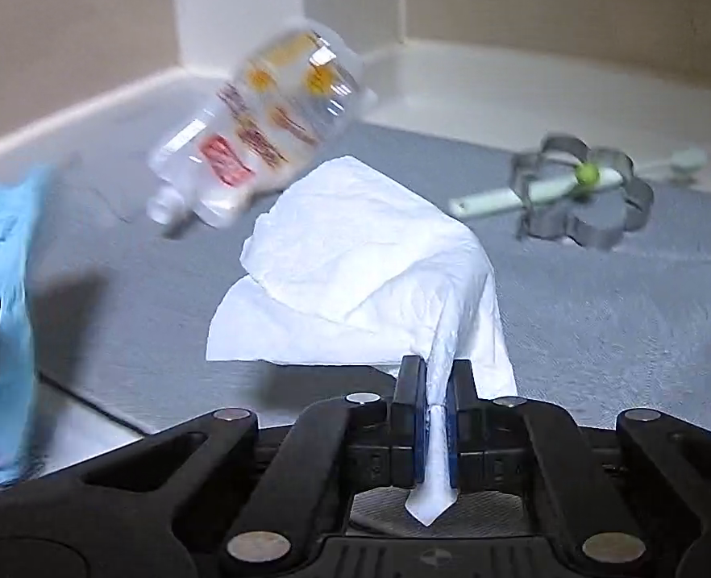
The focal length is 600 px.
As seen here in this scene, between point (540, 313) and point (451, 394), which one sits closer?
point (451, 394)

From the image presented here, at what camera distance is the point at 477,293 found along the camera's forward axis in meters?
0.162

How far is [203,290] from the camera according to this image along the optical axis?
30.1 cm

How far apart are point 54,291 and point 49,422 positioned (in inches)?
4.06

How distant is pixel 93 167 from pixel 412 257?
0.334 meters

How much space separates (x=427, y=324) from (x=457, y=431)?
5.2cm

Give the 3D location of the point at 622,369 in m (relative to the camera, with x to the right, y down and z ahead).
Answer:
(0.107, 0.034, 0.224)

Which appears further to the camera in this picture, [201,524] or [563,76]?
[563,76]

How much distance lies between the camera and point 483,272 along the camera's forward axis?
16.7 centimetres

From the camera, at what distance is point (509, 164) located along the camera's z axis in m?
0.370

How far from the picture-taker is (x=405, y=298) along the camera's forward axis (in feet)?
0.518

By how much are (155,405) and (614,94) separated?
408mm

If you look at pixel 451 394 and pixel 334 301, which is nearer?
pixel 451 394

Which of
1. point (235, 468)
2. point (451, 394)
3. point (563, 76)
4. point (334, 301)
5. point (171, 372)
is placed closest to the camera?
point (235, 468)

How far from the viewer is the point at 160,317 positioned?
0.931 feet

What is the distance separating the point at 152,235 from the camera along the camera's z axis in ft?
1.151

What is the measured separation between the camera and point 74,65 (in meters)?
0.425

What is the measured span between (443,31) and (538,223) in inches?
11.07

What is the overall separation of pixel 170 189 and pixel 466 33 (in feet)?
0.998

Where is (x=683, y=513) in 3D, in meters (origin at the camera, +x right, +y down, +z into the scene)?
(0.037, 0.028, 0.060)

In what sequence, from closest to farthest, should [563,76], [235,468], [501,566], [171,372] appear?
[501,566] < [235,468] < [171,372] < [563,76]

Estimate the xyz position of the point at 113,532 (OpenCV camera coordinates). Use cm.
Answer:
(-2.8, 2.8, 6.0)

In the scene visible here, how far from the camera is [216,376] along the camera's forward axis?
24.8 centimetres
